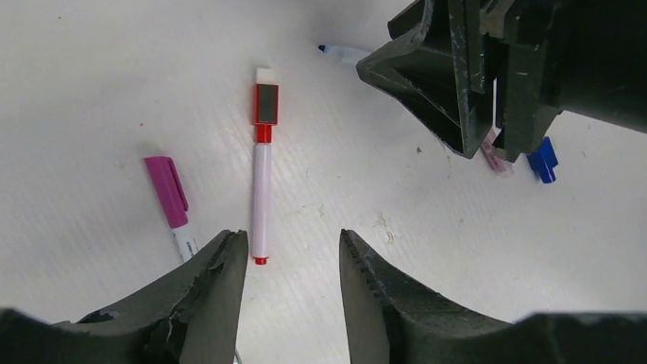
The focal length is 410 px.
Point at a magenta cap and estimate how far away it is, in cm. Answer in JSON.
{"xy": [161, 165], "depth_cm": 22.4}
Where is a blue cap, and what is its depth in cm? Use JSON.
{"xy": [538, 164], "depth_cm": 29.1}
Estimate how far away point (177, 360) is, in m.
0.066
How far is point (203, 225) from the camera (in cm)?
24.2
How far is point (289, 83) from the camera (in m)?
0.247
